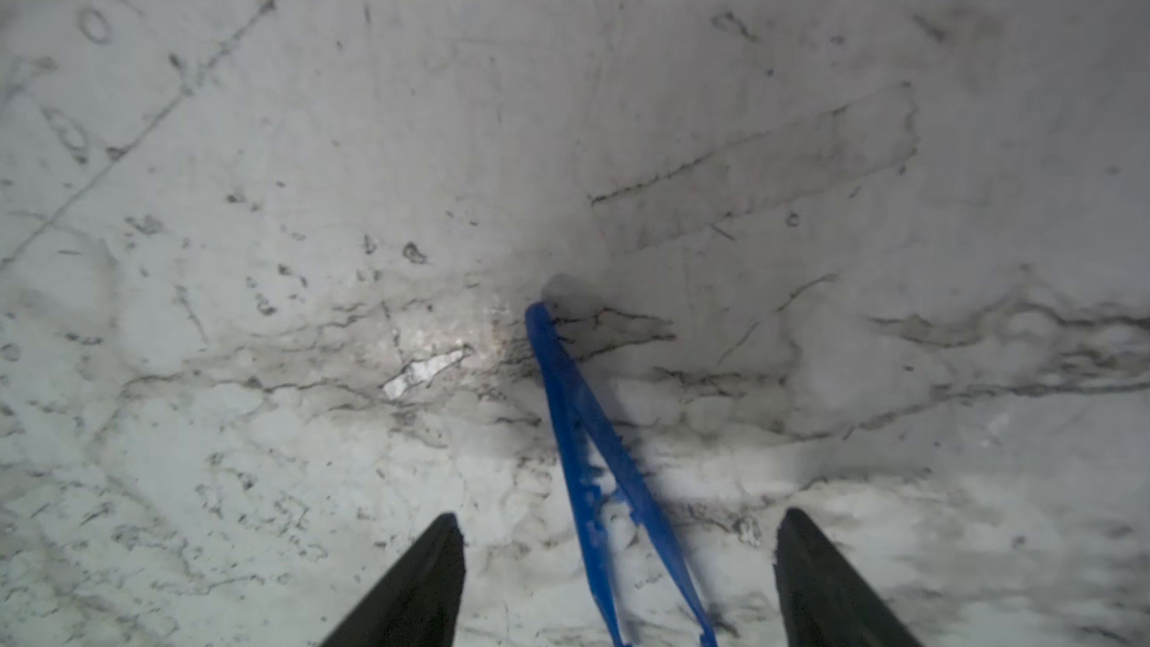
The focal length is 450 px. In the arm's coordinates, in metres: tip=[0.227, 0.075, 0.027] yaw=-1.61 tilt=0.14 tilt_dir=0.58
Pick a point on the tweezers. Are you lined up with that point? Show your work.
Tweezers: at (579, 416)
Where the gripper would land: (612, 489)
Error right in the image ≈ -0.007 m
Error up in the image ≈ 0.021 m
Image right, in the arm's axes = (cos(yaw), sin(yaw)) = (cos(-1.61), sin(-1.61)) = (-0.039, -0.999)
Image up, in the arm's axes = (-sin(yaw), cos(yaw)) = (0.999, -0.039)
Move = error right × image right + error up × image up = -0.007 × (-0.039, -0.999) + 0.021 × (0.999, -0.039) = (0.021, 0.006) m
Goal = tip + move = (0.227, 0.075) + (0.021, 0.006) = (0.248, 0.081) m
Distance to move = √(0.021² + 0.006²) = 0.022 m
Lined up (within 0.02 m)? 0.022 ≥ 0.02, so no
